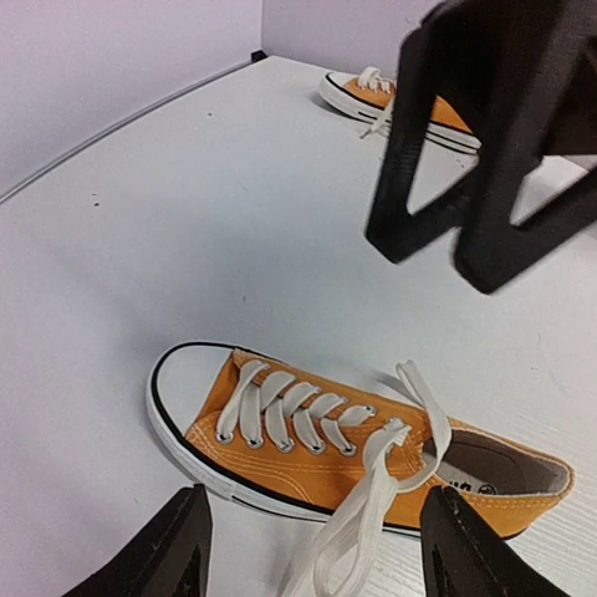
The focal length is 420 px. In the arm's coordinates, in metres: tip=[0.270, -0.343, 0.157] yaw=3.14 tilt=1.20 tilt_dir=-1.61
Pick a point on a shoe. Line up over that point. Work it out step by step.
Shoe: pixel (284, 440)
Spot straight below the gripper: (299, 565)
Error right in the image: about -0.010 m
Error up in the image: about 0.060 m
Image right, in the arm's axes = (cos(yaw), sin(yaw)) = (cos(3.14), sin(3.14)) = (-1.000, 0.002)
Image up, in the arm's axes = (-sin(yaw), cos(yaw)) = (-0.002, -1.000)
Move = error right * image right + error up * image up = -0.010 * (-1.000, 0.002) + 0.060 * (-0.002, -1.000) = (0.010, -0.060) m
Goal = tip + move = (0.270, -0.343) + (0.010, -0.060) = (0.280, -0.403) m
Length of the move = sqrt(0.010^2 + (-0.060)^2) = 0.061 m
Already lined up (within 0.02 m)? 0.061 >= 0.02, so no
